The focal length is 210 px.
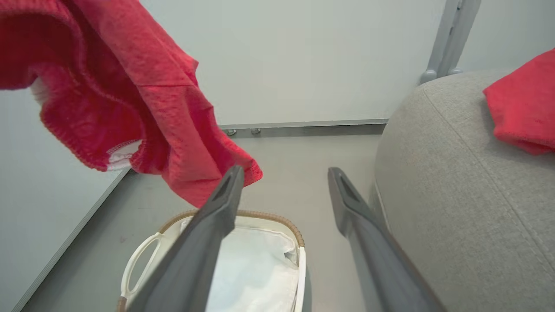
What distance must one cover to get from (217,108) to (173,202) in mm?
342

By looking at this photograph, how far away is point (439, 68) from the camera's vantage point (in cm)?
55.9

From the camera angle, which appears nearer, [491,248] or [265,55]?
[491,248]

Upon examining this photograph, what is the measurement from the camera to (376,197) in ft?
1.823

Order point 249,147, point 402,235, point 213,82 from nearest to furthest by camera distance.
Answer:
point 402,235, point 213,82, point 249,147

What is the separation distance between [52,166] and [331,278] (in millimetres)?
685

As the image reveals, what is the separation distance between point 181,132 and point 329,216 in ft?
1.618

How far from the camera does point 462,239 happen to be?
0.206 meters

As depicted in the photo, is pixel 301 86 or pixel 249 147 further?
pixel 249 147

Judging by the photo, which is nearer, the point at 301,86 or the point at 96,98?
the point at 96,98

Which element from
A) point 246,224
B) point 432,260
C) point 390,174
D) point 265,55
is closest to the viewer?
point 432,260

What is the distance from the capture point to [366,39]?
538mm

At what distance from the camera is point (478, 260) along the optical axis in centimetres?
18.8

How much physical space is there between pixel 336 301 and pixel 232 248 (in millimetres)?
233

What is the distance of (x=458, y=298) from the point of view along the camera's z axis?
20.0 centimetres

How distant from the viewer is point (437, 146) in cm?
26.9

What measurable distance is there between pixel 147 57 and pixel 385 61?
618 millimetres

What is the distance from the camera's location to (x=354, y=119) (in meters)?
0.702

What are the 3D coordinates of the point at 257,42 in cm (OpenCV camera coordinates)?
(-5.4, -31.2, 57.7)

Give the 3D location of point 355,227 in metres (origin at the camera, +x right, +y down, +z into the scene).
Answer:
(0.027, 0.024, 0.072)

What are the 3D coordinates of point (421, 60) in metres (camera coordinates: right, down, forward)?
(0.381, -0.257, 0.553)

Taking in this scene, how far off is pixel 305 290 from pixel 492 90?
451 millimetres

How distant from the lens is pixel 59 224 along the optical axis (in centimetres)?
48.9
